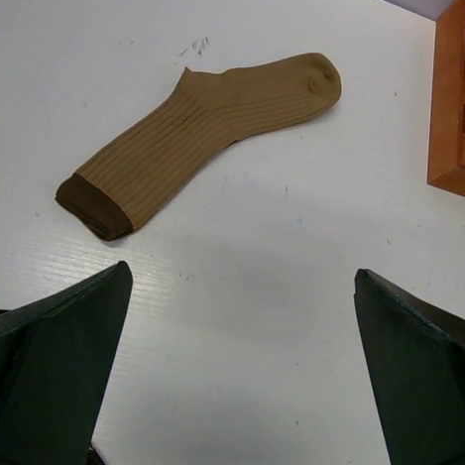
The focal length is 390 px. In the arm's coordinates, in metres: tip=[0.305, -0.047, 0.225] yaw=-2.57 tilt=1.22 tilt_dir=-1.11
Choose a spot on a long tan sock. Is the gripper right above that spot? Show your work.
Long tan sock: pixel (213, 110)
Spot straight below the gripper: (181, 321)
Gap right in the picture ≈ 0.014 m
Gap up in the picture ≈ 0.209 m
Picture right, in the arm's axes = (cos(yaw), sin(yaw)) = (cos(-2.57), sin(-2.57)) = (-0.841, -0.541)
Picture up, in the arm's axes = (-sin(yaw), cos(yaw)) = (0.541, -0.841)
Move = gap right * picture right + gap up * picture up = 0.014 * (-0.841, -0.541) + 0.209 * (0.541, -0.841) = (0.101, -0.183) m
Goal = tip + move = (0.305, -0.047) + (0.101, -0.183) = (0.406, -0.230) m
Length of the move = sqrt(0.101^2 + (-0.183)^2) = 0.209 m
Lined up (within 0.02 m)? 0.209 >= 0.02, so no
